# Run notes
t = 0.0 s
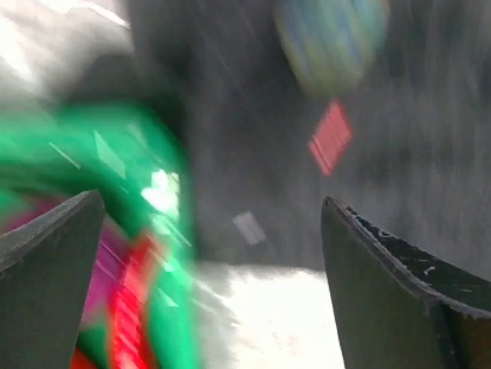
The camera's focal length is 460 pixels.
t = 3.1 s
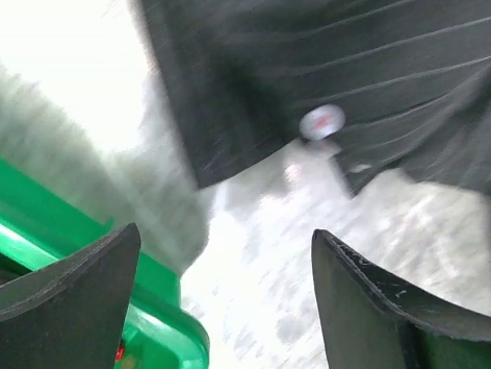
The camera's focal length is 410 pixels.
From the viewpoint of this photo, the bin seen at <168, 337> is 15.8cm away.
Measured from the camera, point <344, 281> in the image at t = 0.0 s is 12.4cm away.
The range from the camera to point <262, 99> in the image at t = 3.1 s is 16.9cm.
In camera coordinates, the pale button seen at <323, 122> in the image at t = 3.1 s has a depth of 14.9cm.
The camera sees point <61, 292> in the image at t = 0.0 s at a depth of 11.5cm.
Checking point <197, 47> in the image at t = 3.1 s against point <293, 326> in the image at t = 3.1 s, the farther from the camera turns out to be point <293, 326> in the image at t = 3.1 s.
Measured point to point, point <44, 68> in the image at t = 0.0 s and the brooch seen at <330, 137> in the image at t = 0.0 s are 16.7cm apart.
